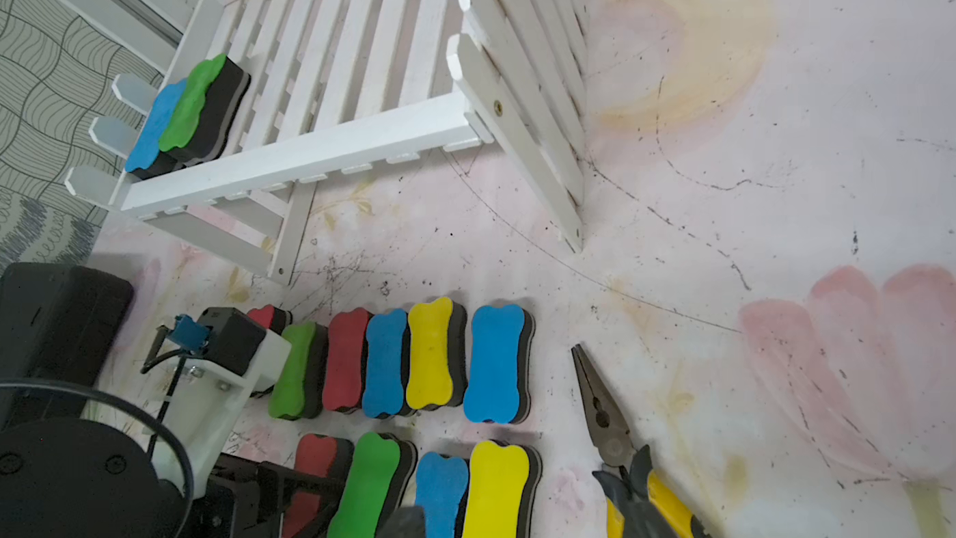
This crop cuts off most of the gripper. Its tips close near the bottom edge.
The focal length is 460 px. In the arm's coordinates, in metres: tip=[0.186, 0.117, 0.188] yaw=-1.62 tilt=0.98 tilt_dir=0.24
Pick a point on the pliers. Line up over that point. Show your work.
Pliers: pixel (608, 420)
Spot straight below the gripper: (655, 519)
Error right in the picture ~ -0.018 m
Error up in the picture ~ 0.046 m
Picture right, in the arm's axes = (cos(yaw), sin(yaw)) = (cos(-1.62), sin(-1.62)) = (-0.049, -0.999)
Picture up, in the arm's axes = (-sin(yaw), cos(yaw)) = (0.999, -0.049)
Move = error right * picture right + error up * picture up = -0.018 * (-0.049, -0.999) + 0.046 * (0.999, -0.049) = (0.047, 0.016) m
Target = tip + move = (0.186, 0.117) + (0.047, 0.016) = (0.233, 0.133) m
Length of the move = sqrt(0.047**2 + 0.016**2) = 0.050 m
Lined up before moving (within 0.02 m)? 0.050 >= 0.02, so no
